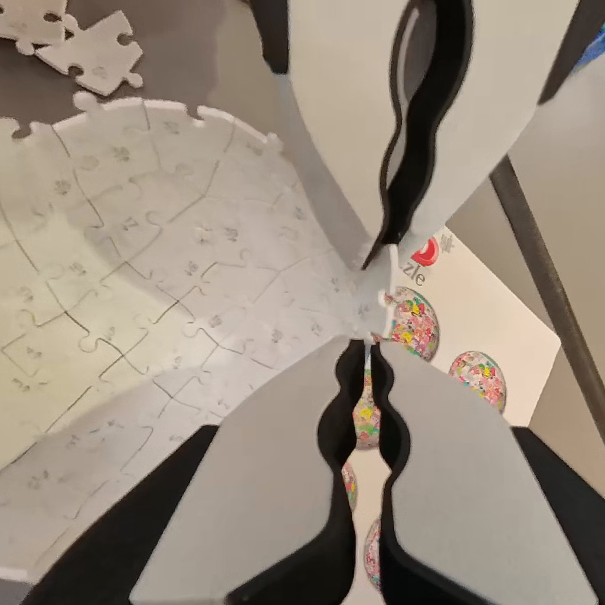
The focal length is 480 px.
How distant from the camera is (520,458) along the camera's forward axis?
79mm

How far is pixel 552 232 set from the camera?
0.32m

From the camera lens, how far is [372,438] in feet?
0.75

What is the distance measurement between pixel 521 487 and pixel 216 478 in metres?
0.05

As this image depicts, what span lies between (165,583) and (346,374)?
60 millimetres

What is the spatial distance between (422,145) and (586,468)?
0.27 meters

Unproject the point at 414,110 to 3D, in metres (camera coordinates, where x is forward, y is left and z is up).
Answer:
(0.121, -0.028, 0.045)

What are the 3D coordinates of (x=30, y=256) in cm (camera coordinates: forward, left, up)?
(17.1, 8.4, 1.2)

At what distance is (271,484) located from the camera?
78 mm

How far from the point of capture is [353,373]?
113 mm

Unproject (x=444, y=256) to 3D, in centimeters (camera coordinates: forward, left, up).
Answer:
(27.5, -8.4, 2.5)

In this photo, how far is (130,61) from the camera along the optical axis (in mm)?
234

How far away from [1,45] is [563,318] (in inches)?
12.44

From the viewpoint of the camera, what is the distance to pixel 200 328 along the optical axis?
0.20m

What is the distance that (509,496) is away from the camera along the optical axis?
0.232ft

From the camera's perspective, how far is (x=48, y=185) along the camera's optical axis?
16.5 centimetres
